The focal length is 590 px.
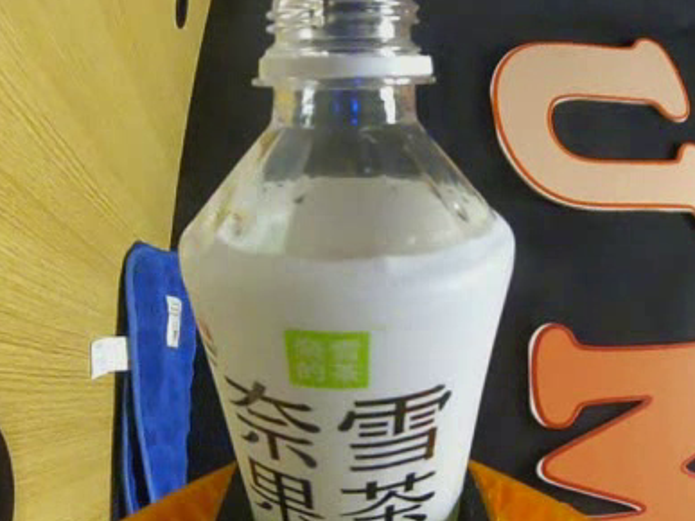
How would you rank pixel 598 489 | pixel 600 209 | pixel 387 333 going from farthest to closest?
pixel 600 209 > pixel 598 489 > pixel 387 333

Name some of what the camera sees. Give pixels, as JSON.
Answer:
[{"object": "water bottle", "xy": [347, 344]}, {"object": "blue towel", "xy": [153, 372]}]

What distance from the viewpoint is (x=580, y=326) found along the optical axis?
55.8 cm

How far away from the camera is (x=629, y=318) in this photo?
0.564m

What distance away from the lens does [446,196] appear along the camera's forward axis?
8.9 cm

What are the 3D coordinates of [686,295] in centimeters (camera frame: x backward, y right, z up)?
(-57.5, 38.7, -5.3)

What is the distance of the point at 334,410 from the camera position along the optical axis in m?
0.088

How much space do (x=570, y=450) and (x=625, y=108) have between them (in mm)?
476

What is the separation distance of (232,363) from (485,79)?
0.642 m

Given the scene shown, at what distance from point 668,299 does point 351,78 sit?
611 millimetres

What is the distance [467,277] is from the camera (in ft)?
0.272

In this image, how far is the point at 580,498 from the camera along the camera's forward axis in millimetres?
499

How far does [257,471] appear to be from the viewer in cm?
10.4

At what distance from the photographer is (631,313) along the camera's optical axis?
0.566 m

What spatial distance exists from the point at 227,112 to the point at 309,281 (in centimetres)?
57.8

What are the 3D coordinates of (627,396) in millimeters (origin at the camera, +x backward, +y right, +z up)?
(-537, 291, -166)

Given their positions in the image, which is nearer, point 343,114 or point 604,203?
point 343,114

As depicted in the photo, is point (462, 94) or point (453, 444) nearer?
point (453, 444)
